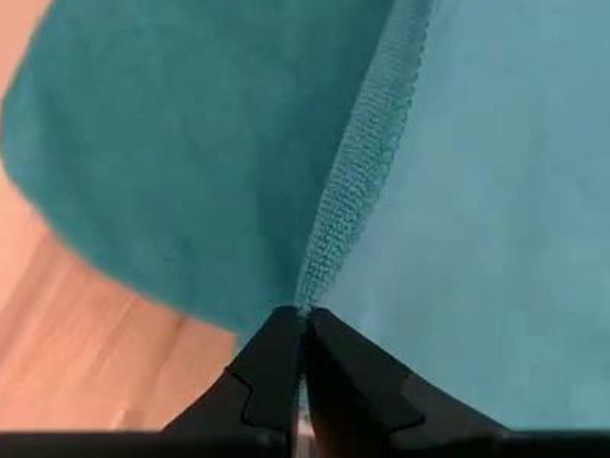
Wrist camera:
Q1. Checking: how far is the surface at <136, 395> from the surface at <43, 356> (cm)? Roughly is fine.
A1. 4 cm

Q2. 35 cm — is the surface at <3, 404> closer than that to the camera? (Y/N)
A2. Y

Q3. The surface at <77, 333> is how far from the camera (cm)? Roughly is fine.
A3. 20 cm

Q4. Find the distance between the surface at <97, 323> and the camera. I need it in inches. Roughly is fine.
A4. 8 in

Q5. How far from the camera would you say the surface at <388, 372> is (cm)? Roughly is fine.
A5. 7 cm

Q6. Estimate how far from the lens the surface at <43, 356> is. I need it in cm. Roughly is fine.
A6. 20 cm

